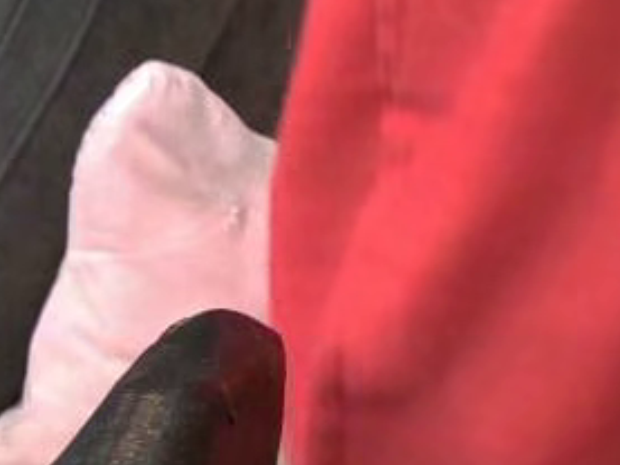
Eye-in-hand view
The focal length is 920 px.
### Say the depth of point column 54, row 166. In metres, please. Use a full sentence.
The depth of point column 54, row 166 is 0.600 metres.

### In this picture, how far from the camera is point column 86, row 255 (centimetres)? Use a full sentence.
The estimated depth of point column 86, row 255 from the camera is 57.3 centimetres.

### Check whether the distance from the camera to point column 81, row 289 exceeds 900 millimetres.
no

